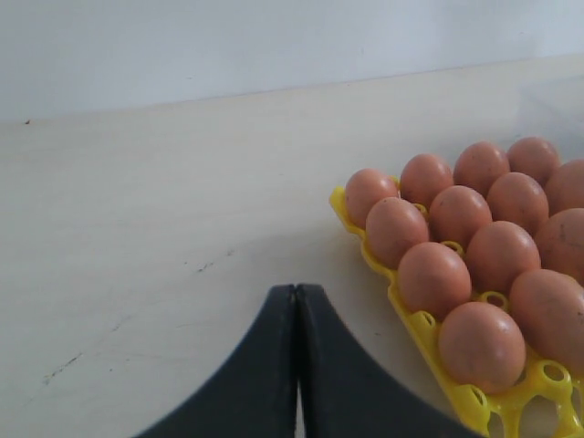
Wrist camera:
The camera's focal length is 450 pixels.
approach-axis distance from fingertips to the yellow tray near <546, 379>:
0.08 m.
EE-frame delta to the brown egg near <481, 344>:
0.09 m to the right; 0.07 m down; 0.08 m forward.
sideways and up-down TCP shift to the yellow tray:
0.13 m to the right; 0.09 m down.
